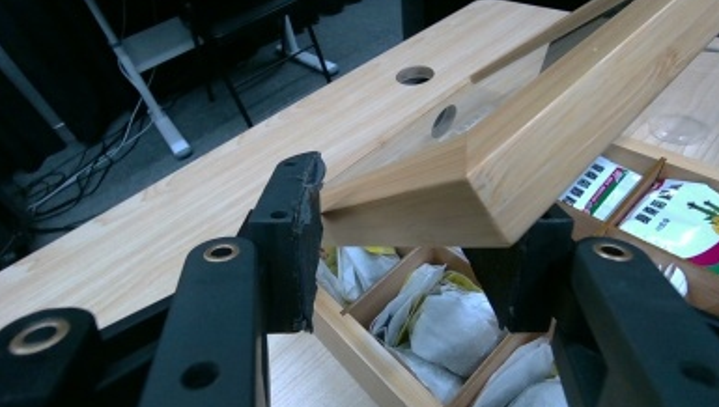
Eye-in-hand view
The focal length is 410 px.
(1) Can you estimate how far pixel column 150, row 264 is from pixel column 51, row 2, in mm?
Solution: 1837 millimetres.
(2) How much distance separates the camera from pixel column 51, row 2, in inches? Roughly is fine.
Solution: 63 inches.
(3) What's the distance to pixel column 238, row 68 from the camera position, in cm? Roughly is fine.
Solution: 216 centimetres.
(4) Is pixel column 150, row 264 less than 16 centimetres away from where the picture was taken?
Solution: No.
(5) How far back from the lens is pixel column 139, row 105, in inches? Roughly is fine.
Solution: 75 inches.
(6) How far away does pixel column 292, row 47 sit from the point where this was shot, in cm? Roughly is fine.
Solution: 209 centimetres.
